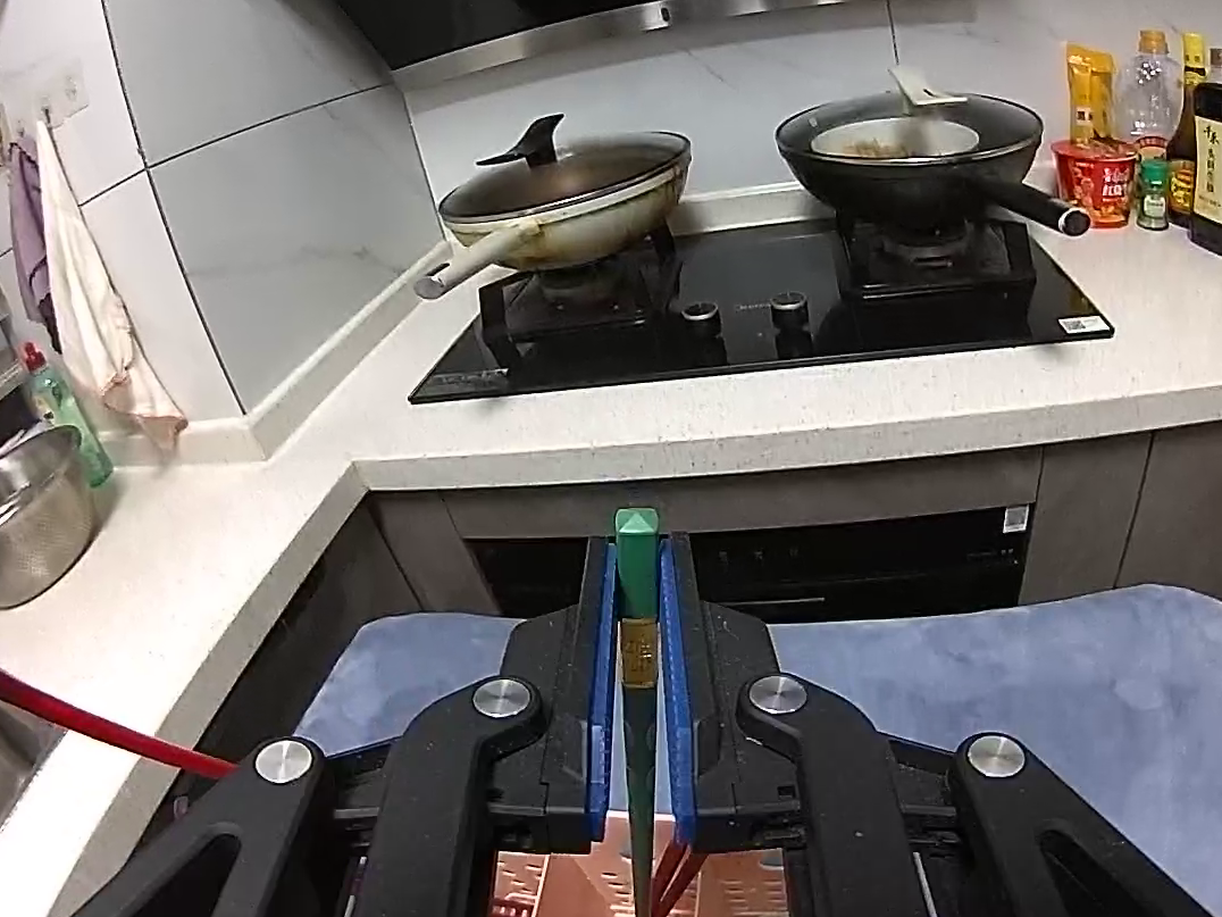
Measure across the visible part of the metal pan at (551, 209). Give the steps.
True span ~ 29.6 cm
Edge pixels: (442, 218), (688, 161)
Span in pixels = sqrt((688 - 442)**2 + (218 - 161)**2) = 253 px
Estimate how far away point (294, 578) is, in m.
0.575
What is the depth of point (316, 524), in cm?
61.9
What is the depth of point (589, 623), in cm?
9.4
